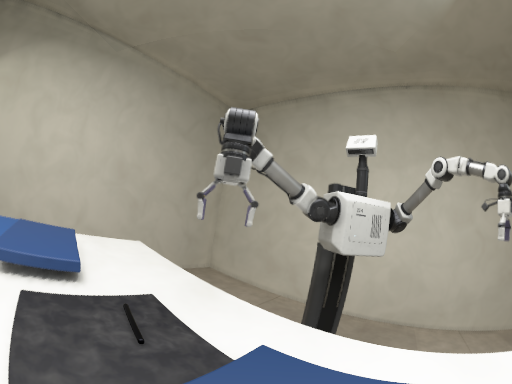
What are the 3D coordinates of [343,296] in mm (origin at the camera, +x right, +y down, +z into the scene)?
(477, 569, 961)

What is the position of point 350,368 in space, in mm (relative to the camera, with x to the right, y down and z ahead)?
(194, 362, 283)

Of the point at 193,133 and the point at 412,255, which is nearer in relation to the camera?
the point at 412,255

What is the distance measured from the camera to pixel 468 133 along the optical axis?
1460 mm

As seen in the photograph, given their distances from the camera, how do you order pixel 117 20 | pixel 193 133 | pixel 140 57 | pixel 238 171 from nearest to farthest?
1. pixel 238 171
2. pixel 117 20
3. pixel 140 57
4. pixel 193 133

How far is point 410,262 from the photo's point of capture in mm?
1731

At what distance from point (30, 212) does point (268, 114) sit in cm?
375.4

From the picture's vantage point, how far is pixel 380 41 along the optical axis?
1.525m

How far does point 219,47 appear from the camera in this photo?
7.057ft

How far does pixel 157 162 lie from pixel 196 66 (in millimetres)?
1517

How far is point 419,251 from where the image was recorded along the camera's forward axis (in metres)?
1.695

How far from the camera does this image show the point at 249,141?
42.4 centimetres

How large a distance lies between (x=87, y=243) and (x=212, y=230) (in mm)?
2804

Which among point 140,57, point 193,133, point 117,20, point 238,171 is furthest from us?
point 193,133

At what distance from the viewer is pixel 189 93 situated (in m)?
2.972

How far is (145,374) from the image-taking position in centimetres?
19.0

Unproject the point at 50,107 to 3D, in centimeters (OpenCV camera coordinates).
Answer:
(-234.6, -96.5, 137.9)

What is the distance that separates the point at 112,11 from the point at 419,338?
4883 mm

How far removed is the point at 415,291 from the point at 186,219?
3.276 meters

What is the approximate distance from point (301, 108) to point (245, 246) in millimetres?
2317

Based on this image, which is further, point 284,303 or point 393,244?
point 284,303

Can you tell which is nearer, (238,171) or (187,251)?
(238,171)

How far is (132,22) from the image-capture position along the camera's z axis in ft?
5.245
